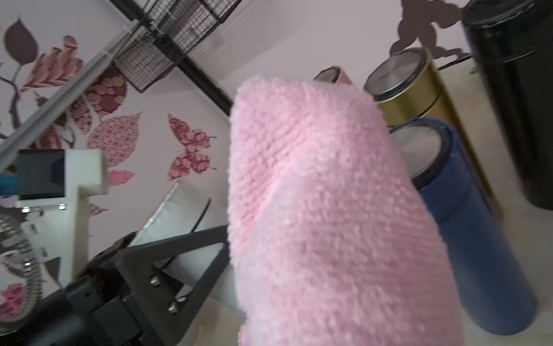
the point at (544, 322) depth from viewpoint = 9.2 inches
viewer distance to the point at (209, 38) = 32.0 inches
the point at (101, 69) range from camera = 28.7 inches
estimated 3D distance, the point at (544, 322) to the point at (387, 17) = 21.3 inches
depth reading for the point at (214, 146) = 35.6 inches
distance from camera to the point at (124, 325) = 7.4 inches
